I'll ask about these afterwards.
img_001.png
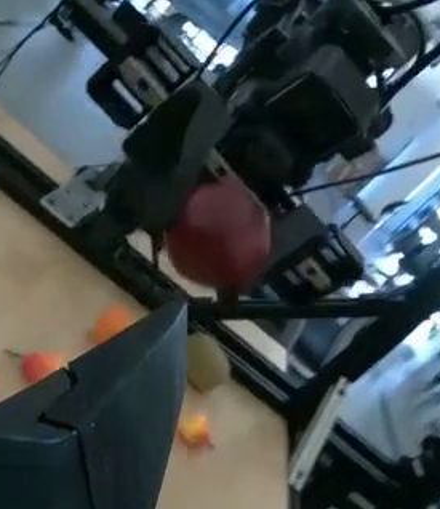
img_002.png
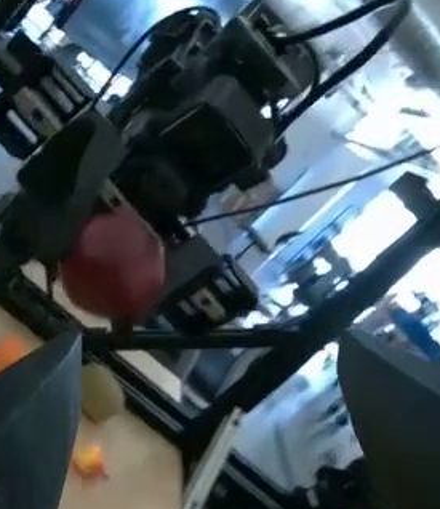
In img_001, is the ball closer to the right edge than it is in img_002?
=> yes
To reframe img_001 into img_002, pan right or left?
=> right
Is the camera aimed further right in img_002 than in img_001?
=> yes
